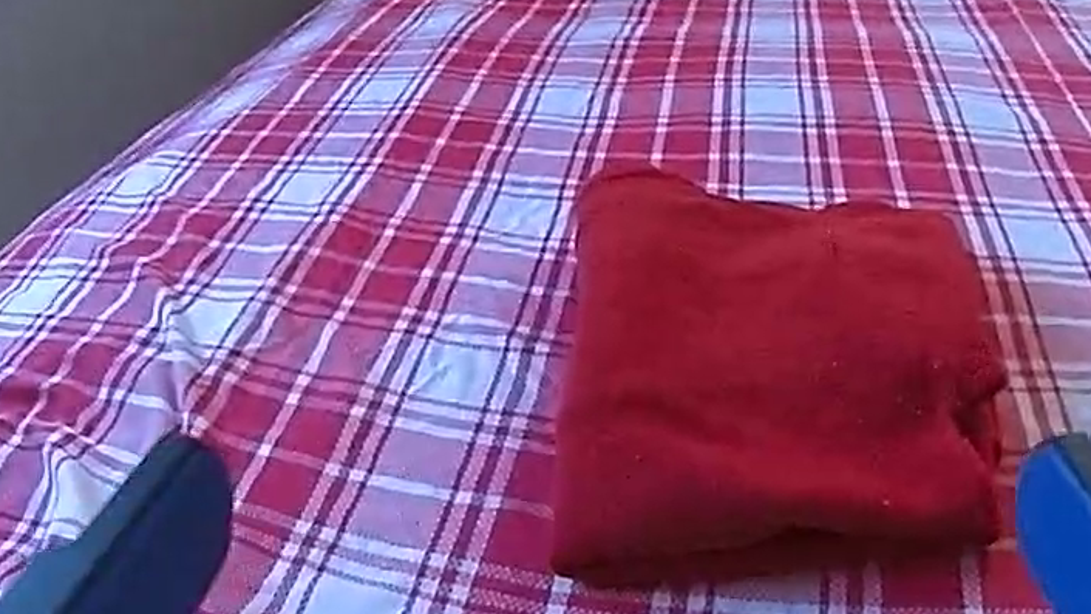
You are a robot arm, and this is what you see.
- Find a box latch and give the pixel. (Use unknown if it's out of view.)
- unknown
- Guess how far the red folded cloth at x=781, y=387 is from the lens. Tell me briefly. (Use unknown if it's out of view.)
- Measured from the camera, the red folded cloth at x=781, y=387 is 15.0 in away.
